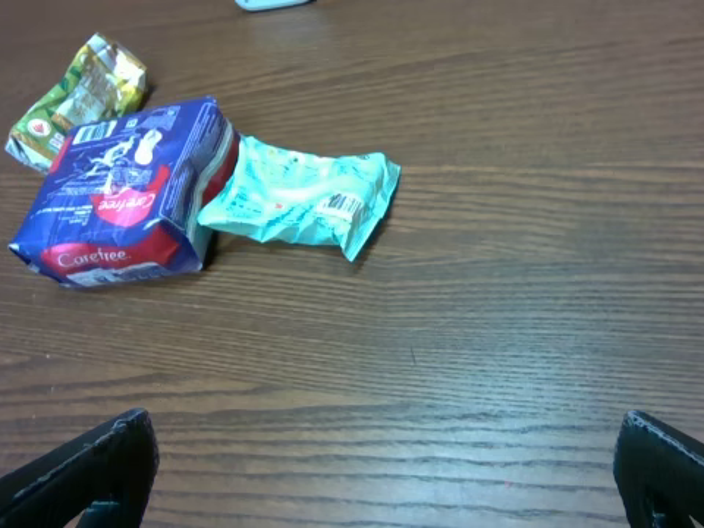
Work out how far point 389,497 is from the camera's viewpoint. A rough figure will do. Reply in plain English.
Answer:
The distance from the camera to point 389,497 is 9in.
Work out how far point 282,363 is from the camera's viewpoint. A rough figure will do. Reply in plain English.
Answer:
The distance from the camera to point 282,363 is 11in.
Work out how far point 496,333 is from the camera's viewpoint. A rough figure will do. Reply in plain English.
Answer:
The distance from the camera to point 496,333 is 10in.
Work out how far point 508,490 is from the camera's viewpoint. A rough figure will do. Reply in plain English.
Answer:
The distance from the camera to point 508,490 is 9in.
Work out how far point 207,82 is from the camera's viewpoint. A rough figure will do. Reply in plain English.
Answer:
The distance from the camera to point 207,82 is 18in.
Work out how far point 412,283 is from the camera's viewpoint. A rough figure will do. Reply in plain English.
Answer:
The distance from the camera to point 412,283 is 11in.
